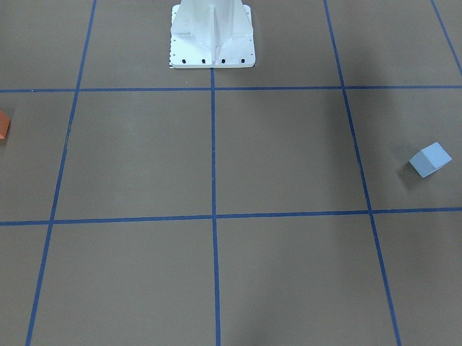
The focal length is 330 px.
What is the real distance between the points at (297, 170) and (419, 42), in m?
0.669
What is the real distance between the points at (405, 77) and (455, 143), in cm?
25.8
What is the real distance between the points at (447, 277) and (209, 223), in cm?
58.8
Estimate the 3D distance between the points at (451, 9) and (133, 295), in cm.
139.8
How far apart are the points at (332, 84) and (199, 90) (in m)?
0.407
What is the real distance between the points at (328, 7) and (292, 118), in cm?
49.1
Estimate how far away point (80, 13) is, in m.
1.088
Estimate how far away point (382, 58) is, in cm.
107.3
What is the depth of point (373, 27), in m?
1.130
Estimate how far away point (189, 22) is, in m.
1.014
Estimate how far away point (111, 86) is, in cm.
97.9
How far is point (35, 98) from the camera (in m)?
0.955
